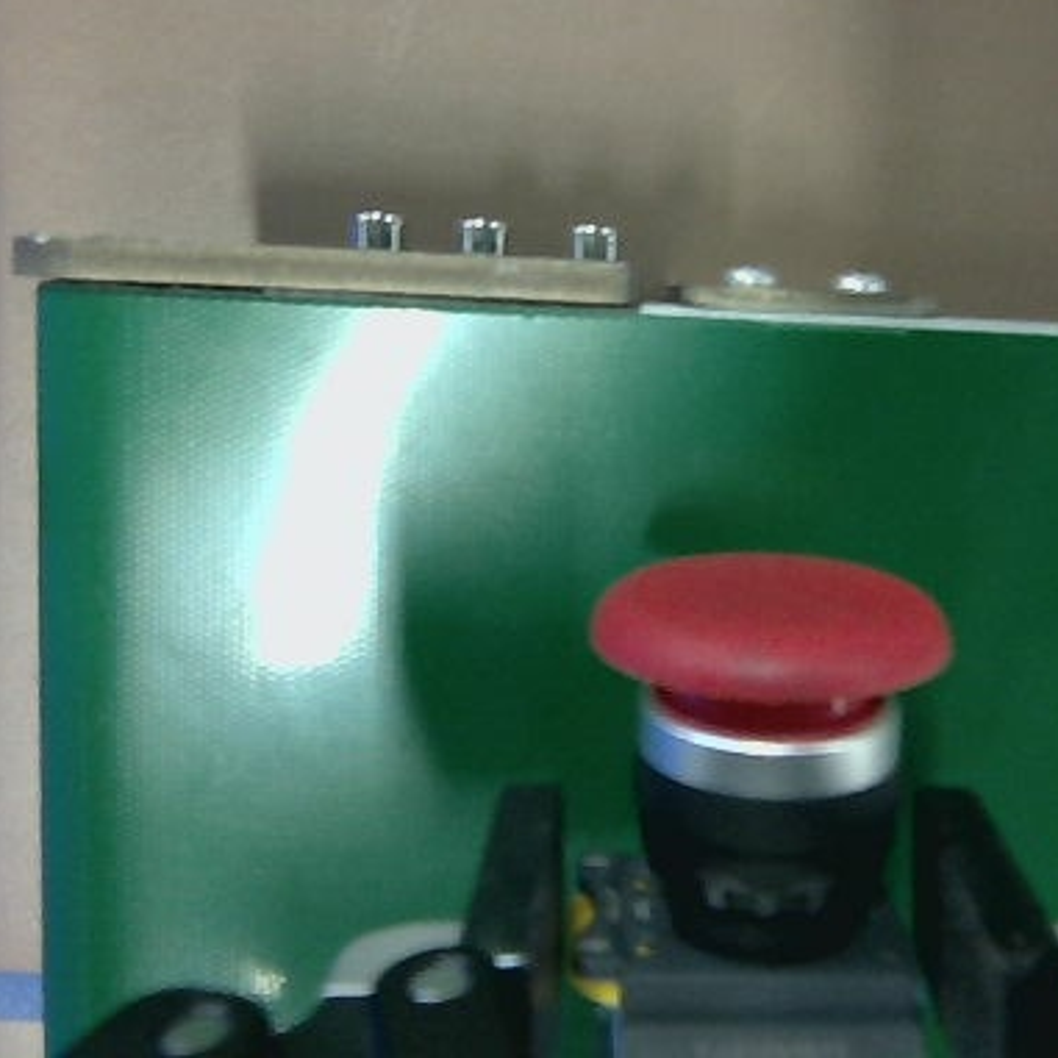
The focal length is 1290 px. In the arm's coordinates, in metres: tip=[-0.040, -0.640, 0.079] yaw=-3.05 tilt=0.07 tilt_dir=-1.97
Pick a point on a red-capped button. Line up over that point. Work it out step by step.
Red-capped button: pixel (715, 626)
Where the gripper would land: (757, 858)
Offset right in the picture ≈ -0.006 m
Offset up in the picture ≈ 0.035 m
Picture right, in the arm's axes = (cos(yaw), sin(yaw)) = (cos(-3.05), sin(-3.05)) = (-0.996, -0.091)
Picture up, in the arm's axes = (-sin(yaw), cos(yaw)) = (0.091, -0.996)
Move = offset right × picture right + offset up × picture up = -0.006 × (-0.996, -0.091) + 0.035 × (0.091, -0.996) = (0.009, -0.034) m
New position = tip + move = (-0.040, -0.640) + (0.009, -0.034) = (-0.031, -0.674) m
Distance to move = √(0.009² + (-0.034)²) = 0.035 m
Lined up already (within 0.02 m)? 0.035 ≥ 0.02, so no
